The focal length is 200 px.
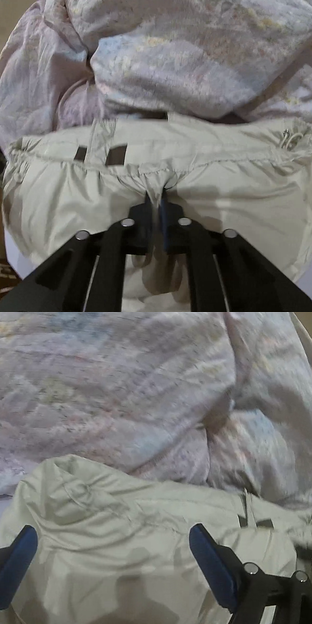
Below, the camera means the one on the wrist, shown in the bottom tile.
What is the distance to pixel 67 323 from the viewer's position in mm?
138

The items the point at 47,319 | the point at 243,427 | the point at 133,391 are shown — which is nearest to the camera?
the point at 47,319

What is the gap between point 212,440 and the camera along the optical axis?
0.315m

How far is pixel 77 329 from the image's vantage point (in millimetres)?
145

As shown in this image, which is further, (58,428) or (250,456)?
(250,456)

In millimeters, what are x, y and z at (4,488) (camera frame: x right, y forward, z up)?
(-182, 197, -24)

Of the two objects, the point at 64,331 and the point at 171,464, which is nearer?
the point at 64,331

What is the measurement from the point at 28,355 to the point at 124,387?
10.0cm

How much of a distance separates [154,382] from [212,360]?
0.080 m

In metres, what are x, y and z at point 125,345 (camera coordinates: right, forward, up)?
(-0.024, 0.172, 0.120)

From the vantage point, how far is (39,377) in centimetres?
15.3

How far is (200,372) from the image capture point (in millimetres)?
215

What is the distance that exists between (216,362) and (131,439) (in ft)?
0.458

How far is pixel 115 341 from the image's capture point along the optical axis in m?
0.166

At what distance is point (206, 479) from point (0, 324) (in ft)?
1.114

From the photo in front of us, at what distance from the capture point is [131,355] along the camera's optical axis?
0.179 metres

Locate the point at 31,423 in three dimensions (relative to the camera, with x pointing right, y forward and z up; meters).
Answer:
(-0.122, 0.174, 0.046)

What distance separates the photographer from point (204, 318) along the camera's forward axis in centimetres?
18.0

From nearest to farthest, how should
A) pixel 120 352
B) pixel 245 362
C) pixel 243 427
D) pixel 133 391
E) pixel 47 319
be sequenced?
pixel 47 319, pixel 120 352, pixel 133 391, pixel 245 362, pixel 243 427

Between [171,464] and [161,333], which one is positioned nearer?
[161,333]

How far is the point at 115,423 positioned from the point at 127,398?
0.030 m

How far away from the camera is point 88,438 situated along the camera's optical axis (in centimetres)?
20.5

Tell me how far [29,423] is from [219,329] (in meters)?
0.241
